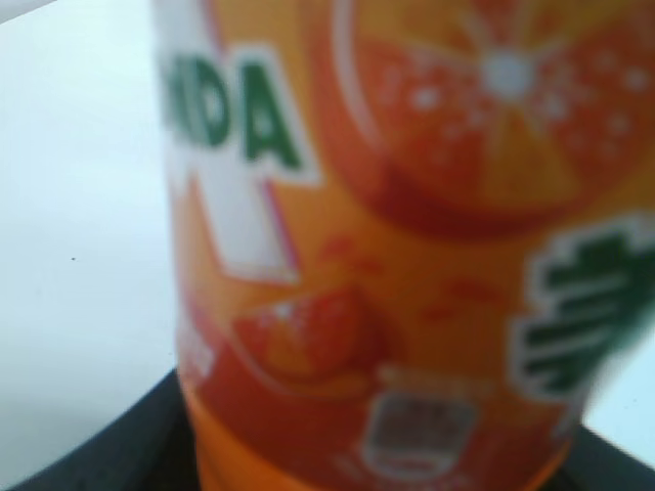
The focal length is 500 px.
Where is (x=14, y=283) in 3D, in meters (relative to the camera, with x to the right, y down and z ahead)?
(-0.136, 0.024, 0.221)

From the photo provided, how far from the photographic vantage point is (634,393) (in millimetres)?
208

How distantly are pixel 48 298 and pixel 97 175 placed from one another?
97mm

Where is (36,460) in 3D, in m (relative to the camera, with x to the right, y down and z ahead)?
(-0.094, 0.075, 0.163)

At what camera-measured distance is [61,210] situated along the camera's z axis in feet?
0.864

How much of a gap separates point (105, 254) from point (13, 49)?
0.283m

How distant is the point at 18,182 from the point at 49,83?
13.3 cm

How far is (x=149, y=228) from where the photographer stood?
25.8cm

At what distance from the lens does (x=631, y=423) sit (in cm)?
19.6

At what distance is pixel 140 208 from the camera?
271mm

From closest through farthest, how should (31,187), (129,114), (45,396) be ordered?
1. (45,396)
2. (31,187)
3. (129,114)

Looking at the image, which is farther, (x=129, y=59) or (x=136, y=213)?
(x=129, y=59)

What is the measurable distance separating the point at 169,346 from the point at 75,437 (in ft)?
0.146

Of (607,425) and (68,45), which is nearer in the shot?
(607,425)

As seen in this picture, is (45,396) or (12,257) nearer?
(45,396)

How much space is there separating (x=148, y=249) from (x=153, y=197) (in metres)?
0.043

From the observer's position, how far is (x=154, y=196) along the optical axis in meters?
0.279

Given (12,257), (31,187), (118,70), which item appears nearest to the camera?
(12,257)

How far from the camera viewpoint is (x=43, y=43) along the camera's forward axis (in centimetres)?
43.3

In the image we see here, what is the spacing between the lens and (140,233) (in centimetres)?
25.4

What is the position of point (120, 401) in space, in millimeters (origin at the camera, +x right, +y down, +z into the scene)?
(-74, 62, 182)

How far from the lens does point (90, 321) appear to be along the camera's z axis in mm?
209
